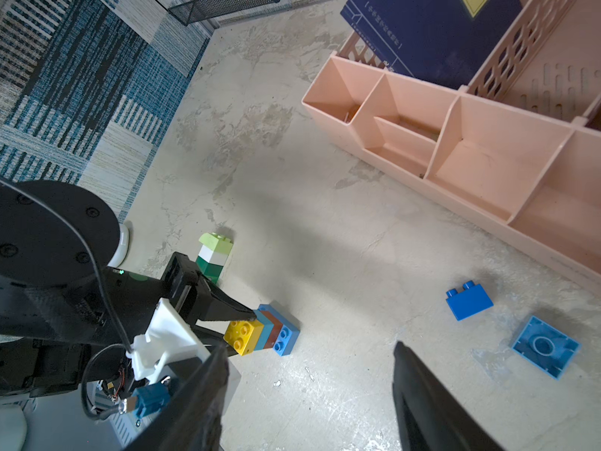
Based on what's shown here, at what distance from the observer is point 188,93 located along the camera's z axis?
2.268ft

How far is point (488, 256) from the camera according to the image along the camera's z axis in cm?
24.6

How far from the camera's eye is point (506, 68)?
0.24 m

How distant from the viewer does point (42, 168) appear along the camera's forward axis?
23.28 inches

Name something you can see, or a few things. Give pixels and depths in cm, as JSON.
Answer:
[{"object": "light-blue brick", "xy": [546, 346], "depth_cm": 19.4}, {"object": "dark-blue brick", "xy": [469, 301], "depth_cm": 22.0}]

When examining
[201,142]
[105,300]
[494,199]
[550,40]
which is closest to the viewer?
[105,300]

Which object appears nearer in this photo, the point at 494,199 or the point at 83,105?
the point at 494,199

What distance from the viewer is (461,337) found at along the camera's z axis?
0.24 meters

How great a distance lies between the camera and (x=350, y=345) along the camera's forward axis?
0.29 m

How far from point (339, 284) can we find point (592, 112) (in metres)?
0.26

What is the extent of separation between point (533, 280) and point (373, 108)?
0.22 m

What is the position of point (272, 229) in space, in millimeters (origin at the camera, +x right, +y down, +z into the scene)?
(-43, 6, 402)

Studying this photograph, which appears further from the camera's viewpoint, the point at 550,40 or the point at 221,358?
the point at 550,40

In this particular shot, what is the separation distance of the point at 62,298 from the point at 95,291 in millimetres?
18

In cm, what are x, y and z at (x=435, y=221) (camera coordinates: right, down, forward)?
(15.3, -0.5, 28.0)

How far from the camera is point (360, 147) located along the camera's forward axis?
30.0 centimetres

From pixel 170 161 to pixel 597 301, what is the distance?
0.74 metres

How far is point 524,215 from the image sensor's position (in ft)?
0.76
